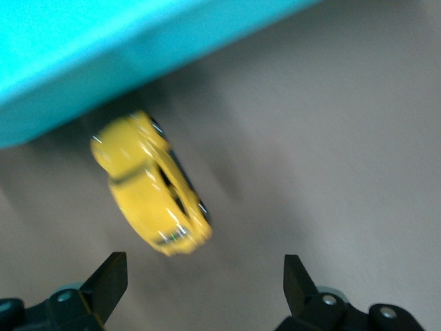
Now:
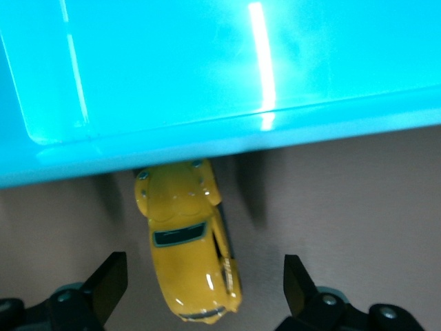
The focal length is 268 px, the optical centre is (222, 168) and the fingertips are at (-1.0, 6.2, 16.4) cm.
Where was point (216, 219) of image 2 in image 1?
[162, 156]
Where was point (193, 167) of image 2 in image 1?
[129, 117]
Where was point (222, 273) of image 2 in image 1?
[176, 201]
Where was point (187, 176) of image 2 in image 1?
[128, 128]
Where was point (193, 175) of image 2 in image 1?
[132, 126]
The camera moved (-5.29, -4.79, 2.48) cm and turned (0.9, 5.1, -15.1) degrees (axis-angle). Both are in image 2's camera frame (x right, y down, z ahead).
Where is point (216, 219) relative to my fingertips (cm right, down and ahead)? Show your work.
Same point in image 1: (162, 156)
Lens distortion: small
Corrected for the turn = (162, 156) rotated by (-0.9, -5.1, 15.1) degrees = (142, 141)
Disparity in y = 141 - 219 = -78 px
Pixels from centre = 141 - 168 = -27 px
Depth = (focal length × move down - pixels from centre × move ahead) / disparity = (268 × (-4.79) - (-27) × 2.48) / (-78) = (-1283.72 - (-66.96)) / (-78) = -1216.76 / (-78) = 15.6 cm
Right of the camera = (x - centre x) × depth / focal length = (216 - 222) × 15.6 / 268 = -0.3 cm
Down from the camera = (y - centre y) × depth / focal length = (219 - 168) × 15.6 / 268 = 3.0 cm
From the fingertips = (right, down, depth) - fingertips = (-0.3, 3.0, 15.6) - (-1.0, 6.2, 16.4) = (0.7, -3.2, -0.8) cm
If I closed now, would that point be between the fingertips? no
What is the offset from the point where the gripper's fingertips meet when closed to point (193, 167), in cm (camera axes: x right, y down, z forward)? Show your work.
Same point in image 1: (129, 117)
Lens distortion: small
Corrected for the turn = (129, 117) rotated by (-0.9, -5.1, 15.1) degrees = (119, 93)
Disparity in x = 119 - 193 = -74 px
Pixels from centre = 119 - 222 = -103 px
Depth = (focal length × move right - pixels from centre × move ahead) / disparity = (268 × (-5.29) - (-103) × 2.48) / (-74) = (-1417.72 - (-255.44)) / (-74) = -1162.28 / (-74) = 15.7 cm
Right of the camera = (x - centre x) × depth / focal length = (193 - 222) × 15.7 / 268 = -1.7 cm
Down from the camera = (y - centre y) × depth / focal length = (167 - 168) × 15.7 / 268 = -0.1 cm
From the fingertips = (right, down, depth) - fingertips = (-1.7, -0.1, 15.7) - (-1.0, 6.2, 16.4) = (-0.7, -6.3, -0.7) cm
If I closed now, would that point be between the fingertips? no
